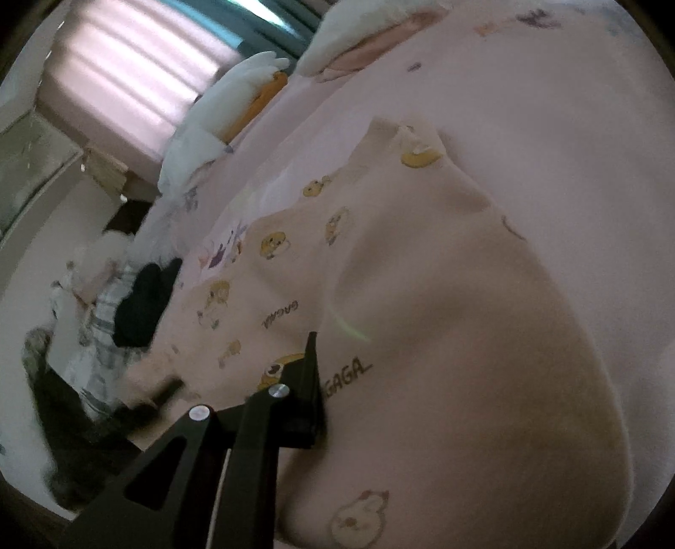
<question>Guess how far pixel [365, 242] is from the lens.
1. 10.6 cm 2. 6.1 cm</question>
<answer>1</answer>
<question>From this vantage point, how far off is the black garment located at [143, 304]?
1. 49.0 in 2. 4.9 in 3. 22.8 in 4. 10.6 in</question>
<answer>3</answer>
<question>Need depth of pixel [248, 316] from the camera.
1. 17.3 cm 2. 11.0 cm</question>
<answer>1</answer>
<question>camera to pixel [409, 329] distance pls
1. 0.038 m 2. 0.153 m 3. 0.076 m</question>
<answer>3</answer>
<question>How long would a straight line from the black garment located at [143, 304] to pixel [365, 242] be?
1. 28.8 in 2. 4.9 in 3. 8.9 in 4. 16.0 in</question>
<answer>1</answer>
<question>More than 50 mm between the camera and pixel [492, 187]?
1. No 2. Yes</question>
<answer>2</answer>
